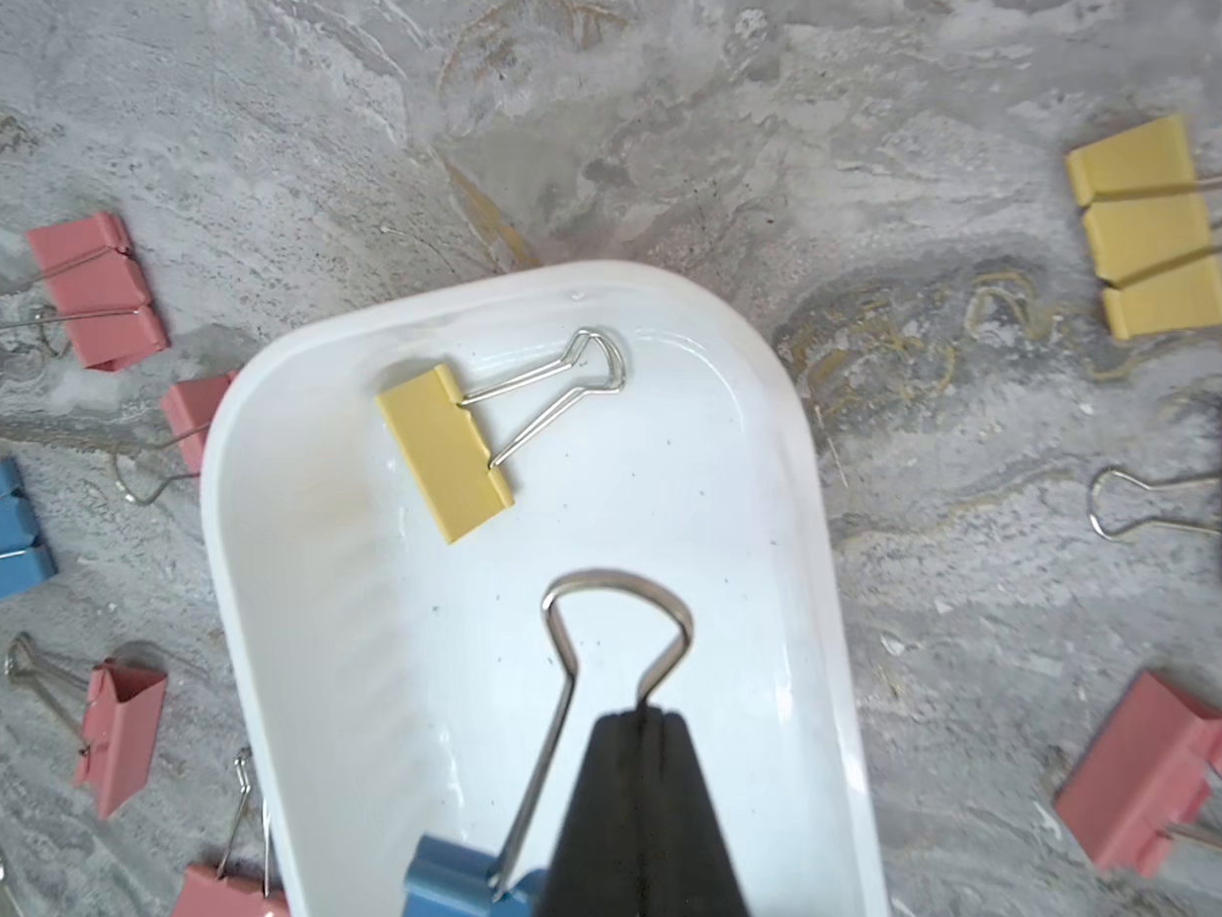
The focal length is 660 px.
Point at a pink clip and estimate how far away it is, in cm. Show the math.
Pixel: (93, 276)
Endpoints: (55, 308), (141, 273)
Size in pixels = sqrt((141 - 55)**2 + (308 - 273)**2) = 93 px
Physical size ~ 3.3 cm
Distance = focal length * physical size / size in pixels = 660 * 3.3 / 93 = 23.4 cm
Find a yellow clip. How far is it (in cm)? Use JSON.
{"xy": [1140, 190], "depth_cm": 17.4}
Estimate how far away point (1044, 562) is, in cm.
20.2
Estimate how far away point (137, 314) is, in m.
0.249
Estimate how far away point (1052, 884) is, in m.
0.212
